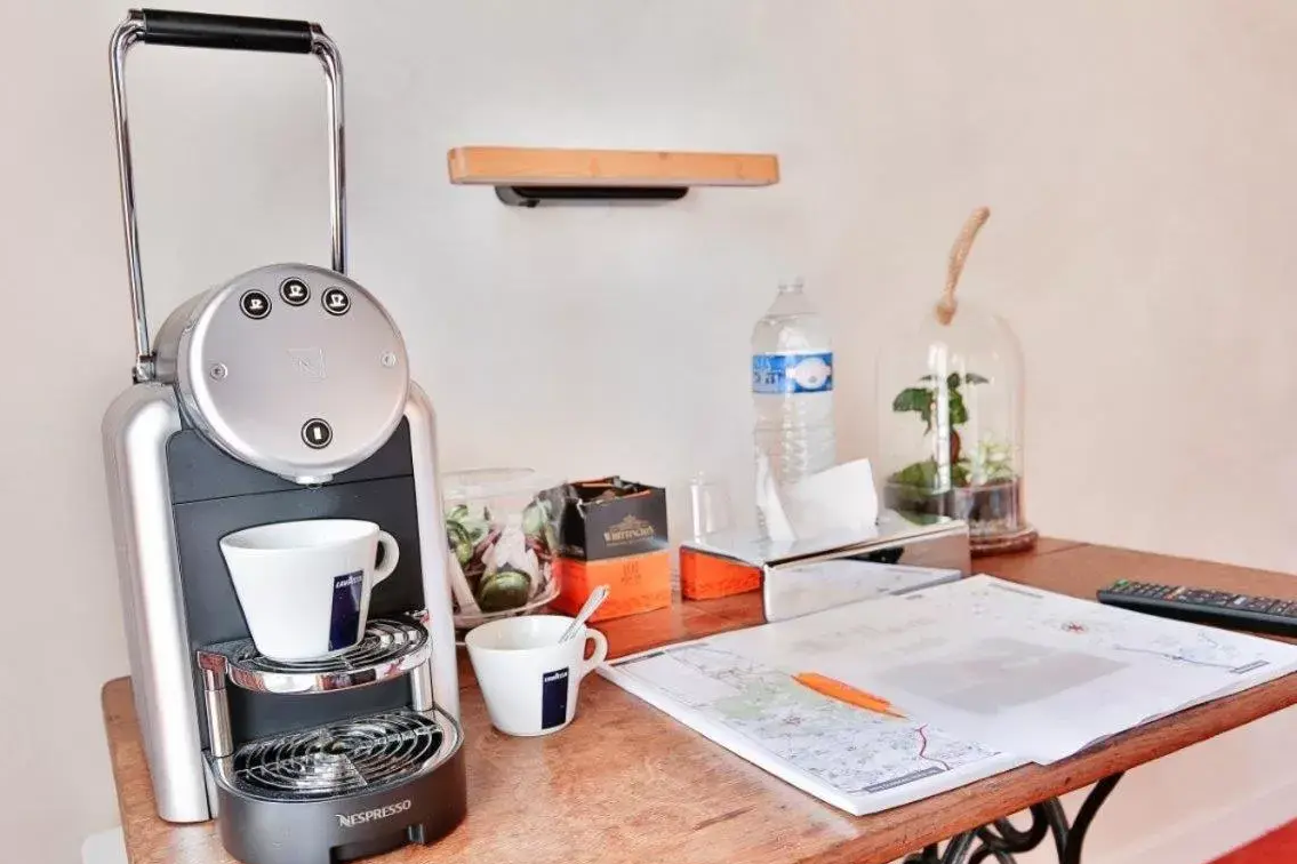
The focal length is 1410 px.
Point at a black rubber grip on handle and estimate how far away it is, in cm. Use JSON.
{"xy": [225, 31], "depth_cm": 87.5}
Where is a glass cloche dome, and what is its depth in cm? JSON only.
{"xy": [955, 417], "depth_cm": 133.2}
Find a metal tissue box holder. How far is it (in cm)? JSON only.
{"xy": [827, 564], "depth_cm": 111.6}
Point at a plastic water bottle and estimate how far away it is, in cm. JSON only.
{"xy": [791, 399], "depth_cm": 133.4}
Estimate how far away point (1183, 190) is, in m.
1.649
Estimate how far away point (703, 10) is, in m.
1.291
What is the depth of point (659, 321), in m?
1.307
